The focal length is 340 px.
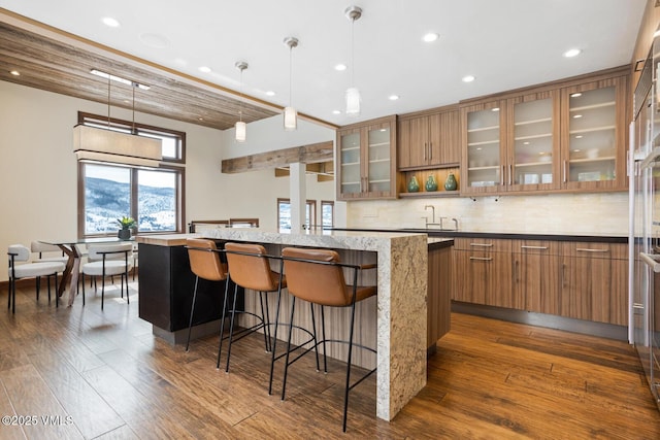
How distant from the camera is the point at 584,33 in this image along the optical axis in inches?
104

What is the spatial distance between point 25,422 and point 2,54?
176 inches

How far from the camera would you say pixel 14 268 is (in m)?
3.92

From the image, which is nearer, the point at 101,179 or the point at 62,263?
the point at 62,263

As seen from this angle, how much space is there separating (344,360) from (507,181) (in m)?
2.78

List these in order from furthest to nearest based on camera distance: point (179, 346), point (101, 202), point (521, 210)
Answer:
point (101, 202) > point (521, 210) > point (179, 346)

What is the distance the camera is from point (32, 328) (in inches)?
127

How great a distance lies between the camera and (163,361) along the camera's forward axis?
2.51 metres

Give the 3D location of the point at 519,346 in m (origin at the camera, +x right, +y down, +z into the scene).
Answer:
(1.60, 1.07, 2.83)

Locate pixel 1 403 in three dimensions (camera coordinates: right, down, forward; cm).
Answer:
(-188, 105, 192)

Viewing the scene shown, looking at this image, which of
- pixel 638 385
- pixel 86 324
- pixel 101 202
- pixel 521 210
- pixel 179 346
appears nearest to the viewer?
pixel 638 385

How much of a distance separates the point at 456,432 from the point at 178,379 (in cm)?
173

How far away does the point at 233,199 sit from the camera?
8.02 metres

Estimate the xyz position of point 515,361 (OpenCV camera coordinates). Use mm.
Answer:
(1402, 1070, 2539)

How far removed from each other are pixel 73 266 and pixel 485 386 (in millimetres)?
4931

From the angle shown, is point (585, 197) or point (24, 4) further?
point (585, 197)

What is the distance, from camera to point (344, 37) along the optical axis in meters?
2.73

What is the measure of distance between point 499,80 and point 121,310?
195 inches

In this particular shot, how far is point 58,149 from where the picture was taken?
540cm

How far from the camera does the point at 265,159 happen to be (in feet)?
22.1

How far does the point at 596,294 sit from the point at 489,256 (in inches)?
37.1

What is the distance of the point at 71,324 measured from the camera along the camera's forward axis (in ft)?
11.1

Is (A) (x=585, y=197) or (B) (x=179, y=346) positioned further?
(A) (x=585, y=197)
